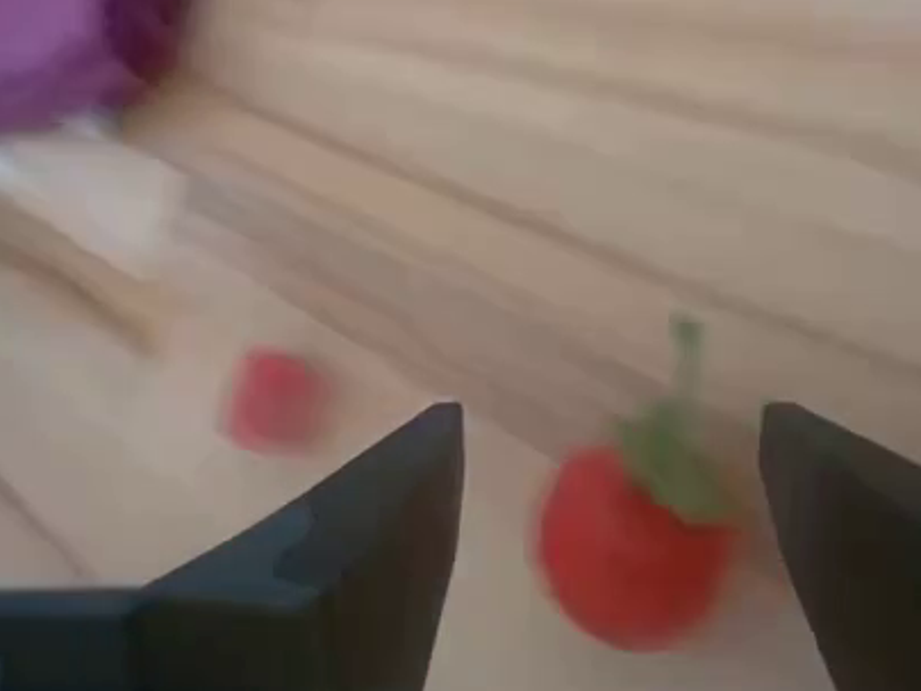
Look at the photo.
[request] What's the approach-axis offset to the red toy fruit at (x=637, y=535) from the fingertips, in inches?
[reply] 0.6
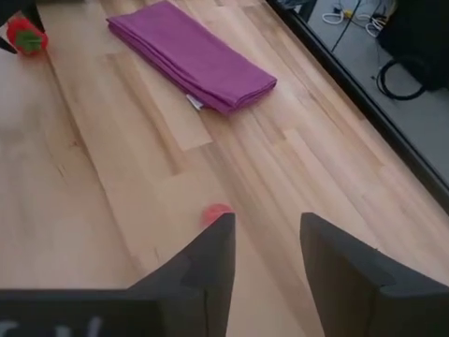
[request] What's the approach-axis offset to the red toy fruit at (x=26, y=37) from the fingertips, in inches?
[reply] 11.0
